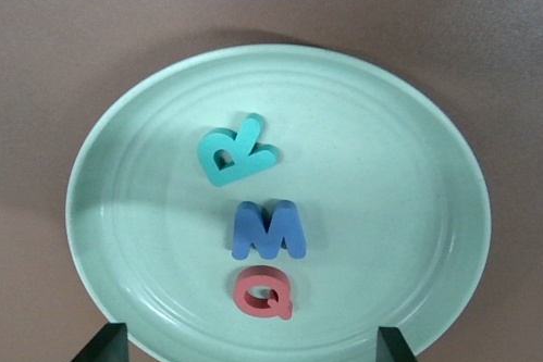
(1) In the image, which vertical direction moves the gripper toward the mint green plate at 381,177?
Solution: Up.
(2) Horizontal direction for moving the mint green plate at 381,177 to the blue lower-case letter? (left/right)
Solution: Left.
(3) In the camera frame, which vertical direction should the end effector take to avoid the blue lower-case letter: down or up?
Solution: Down.
